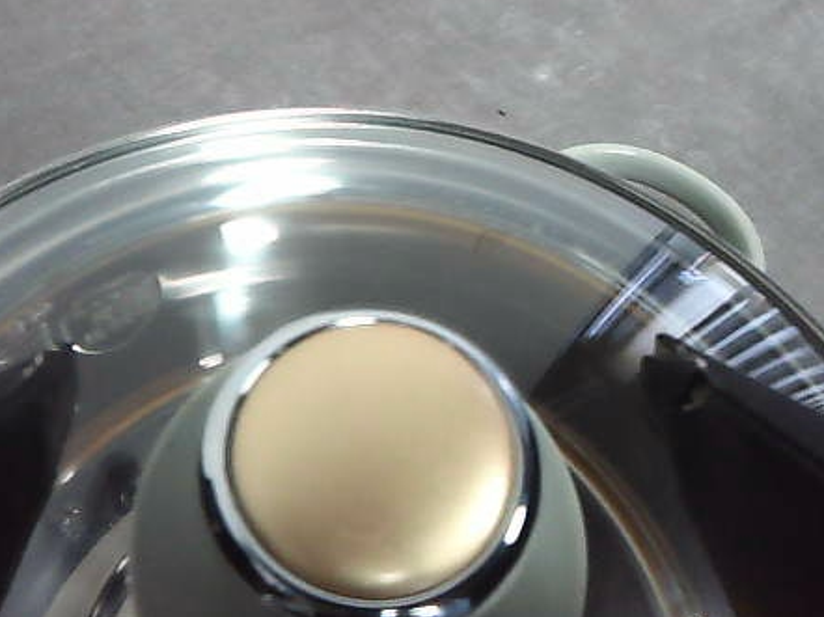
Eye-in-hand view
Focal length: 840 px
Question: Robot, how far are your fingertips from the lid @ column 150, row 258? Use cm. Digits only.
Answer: 9.9

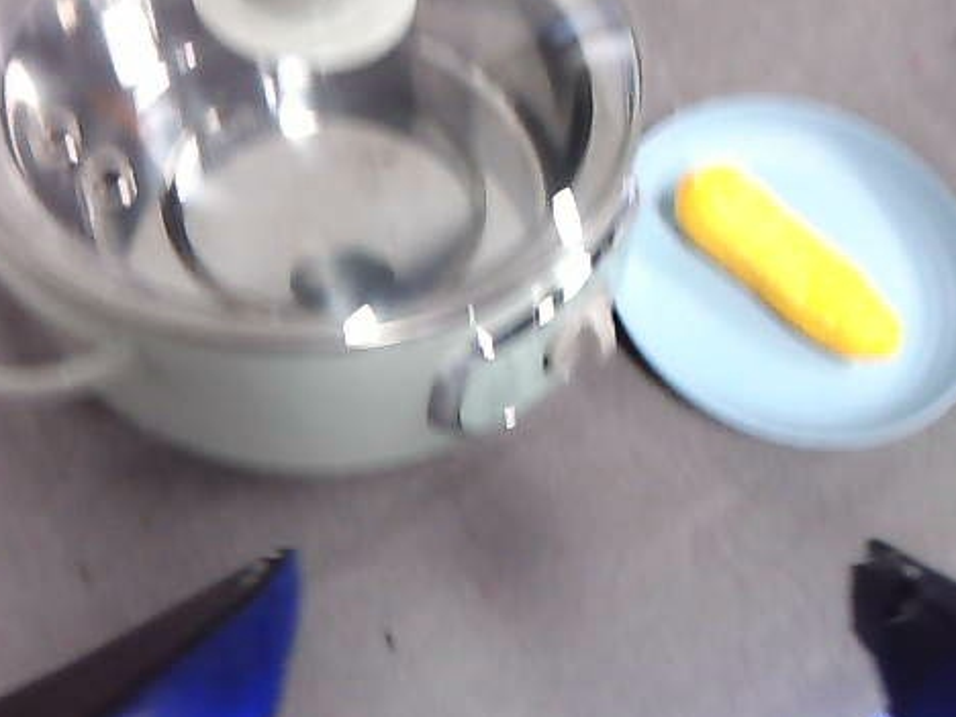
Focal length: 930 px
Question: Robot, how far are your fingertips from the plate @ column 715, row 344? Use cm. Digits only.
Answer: 33.4

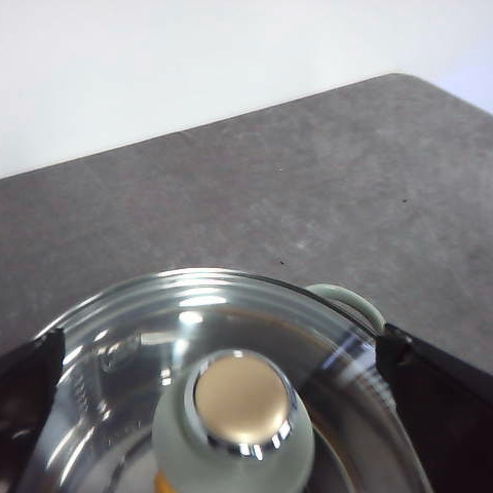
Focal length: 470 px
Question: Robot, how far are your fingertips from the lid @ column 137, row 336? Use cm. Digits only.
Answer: 17.6

